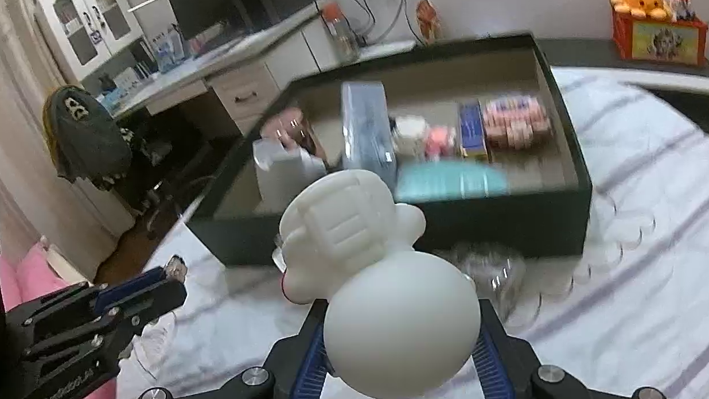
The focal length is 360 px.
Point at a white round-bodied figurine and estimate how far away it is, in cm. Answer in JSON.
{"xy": [401, 323], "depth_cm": 9.0}
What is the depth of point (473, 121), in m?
0.280
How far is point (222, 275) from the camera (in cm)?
26.9
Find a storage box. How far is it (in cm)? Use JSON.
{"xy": [541, 219], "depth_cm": 17.4}
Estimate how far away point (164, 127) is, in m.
1.566
